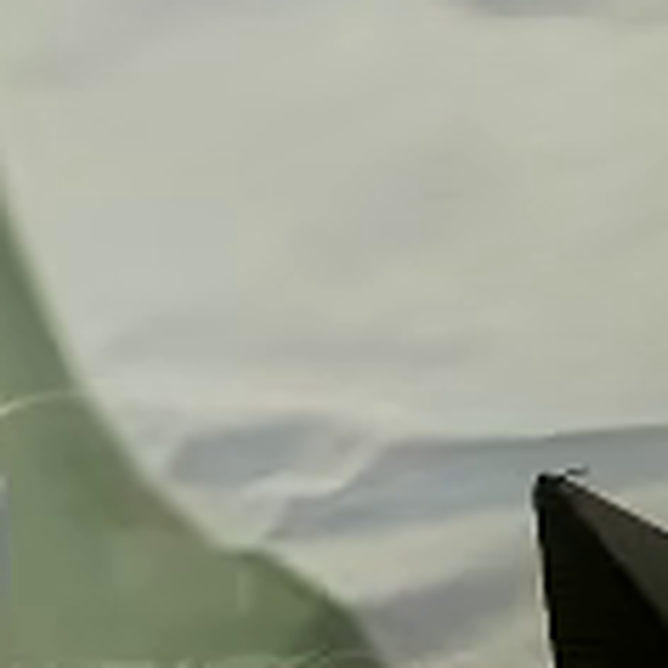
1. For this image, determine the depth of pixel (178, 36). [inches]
around 8.5 inches
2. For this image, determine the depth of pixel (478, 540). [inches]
around 13.8 inches
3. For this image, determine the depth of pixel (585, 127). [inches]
around 10.0 inches
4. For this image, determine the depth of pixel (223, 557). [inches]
around 12.8 inches
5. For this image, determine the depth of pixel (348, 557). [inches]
around 13.4 inches
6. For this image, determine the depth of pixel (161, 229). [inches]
around 9.7 inches
